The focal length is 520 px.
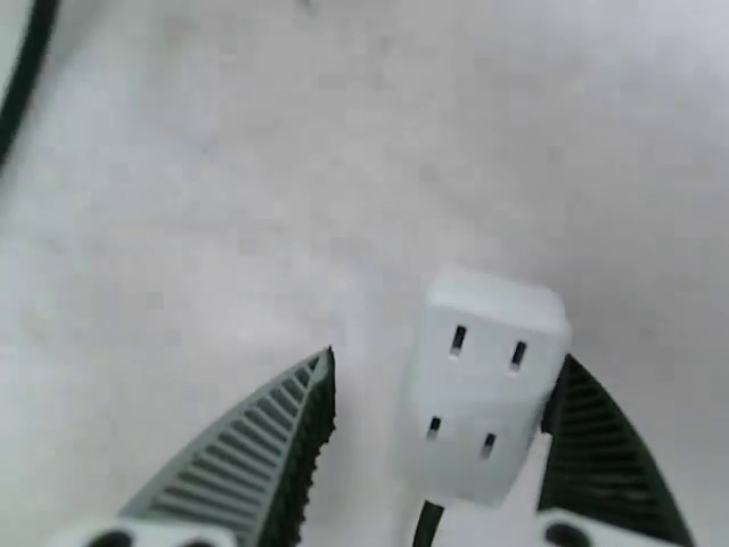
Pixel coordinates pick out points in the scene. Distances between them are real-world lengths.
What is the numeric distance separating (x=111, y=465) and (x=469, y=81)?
0.442 feet

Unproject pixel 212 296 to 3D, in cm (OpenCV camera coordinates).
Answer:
(-3.4, 0.7, 12.4)

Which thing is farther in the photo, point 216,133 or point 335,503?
point 335,503

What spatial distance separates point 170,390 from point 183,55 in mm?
81

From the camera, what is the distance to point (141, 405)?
13.6cm

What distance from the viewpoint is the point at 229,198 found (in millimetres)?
115

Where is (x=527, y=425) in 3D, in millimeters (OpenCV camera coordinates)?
(35, 32, 106)

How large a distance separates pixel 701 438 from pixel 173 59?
0.15 m

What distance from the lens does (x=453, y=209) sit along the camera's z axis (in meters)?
0.11

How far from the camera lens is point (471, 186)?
0.11 m

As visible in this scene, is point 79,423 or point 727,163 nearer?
point 727,163

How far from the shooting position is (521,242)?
0.368ft

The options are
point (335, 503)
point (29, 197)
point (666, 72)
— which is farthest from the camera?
point (335, 503)

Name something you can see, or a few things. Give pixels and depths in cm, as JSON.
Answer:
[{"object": "white plastic outlet block", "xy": [488, 342], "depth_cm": 10.3}]

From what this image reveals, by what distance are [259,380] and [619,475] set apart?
0.265ft

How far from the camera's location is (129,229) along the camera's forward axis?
0.12 metres

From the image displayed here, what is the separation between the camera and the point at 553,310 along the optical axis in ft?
0.35

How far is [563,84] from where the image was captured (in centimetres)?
10.1
